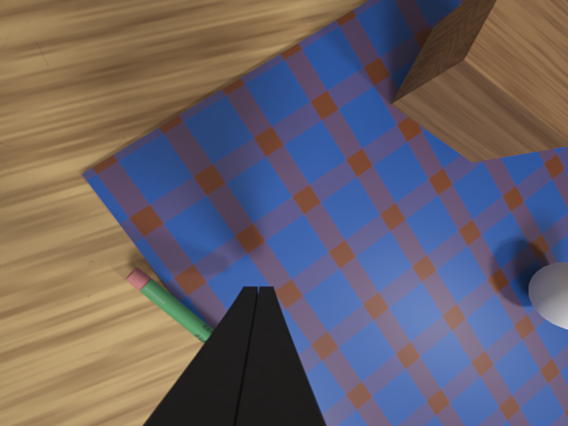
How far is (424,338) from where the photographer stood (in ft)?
0.620

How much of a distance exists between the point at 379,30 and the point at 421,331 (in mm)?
182

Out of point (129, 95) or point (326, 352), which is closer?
point (129, 95)

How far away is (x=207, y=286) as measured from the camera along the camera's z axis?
164mm

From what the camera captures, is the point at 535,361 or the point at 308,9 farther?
the point at 535,361

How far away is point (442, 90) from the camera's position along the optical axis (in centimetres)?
14.7

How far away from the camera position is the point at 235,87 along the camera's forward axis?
16.3 cm

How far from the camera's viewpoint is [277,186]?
0.169 meters

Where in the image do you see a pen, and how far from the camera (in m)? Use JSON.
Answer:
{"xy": [170, 304], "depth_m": 0.153}

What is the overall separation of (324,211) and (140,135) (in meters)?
0.106

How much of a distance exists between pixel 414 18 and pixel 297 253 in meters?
0.156

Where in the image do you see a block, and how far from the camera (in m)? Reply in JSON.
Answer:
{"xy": [493, 79], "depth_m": 0.127}

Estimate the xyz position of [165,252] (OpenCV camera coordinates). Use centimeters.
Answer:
(-6.2, 2.0, 15.9)

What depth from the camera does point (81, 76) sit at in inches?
5.98

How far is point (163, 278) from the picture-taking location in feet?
0.524

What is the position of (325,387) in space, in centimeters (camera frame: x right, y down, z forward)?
(2.4, 10.2, 17.8)

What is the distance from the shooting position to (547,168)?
7.95 inches

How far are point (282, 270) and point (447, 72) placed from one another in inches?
4.93

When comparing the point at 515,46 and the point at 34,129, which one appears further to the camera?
the point at 34,129
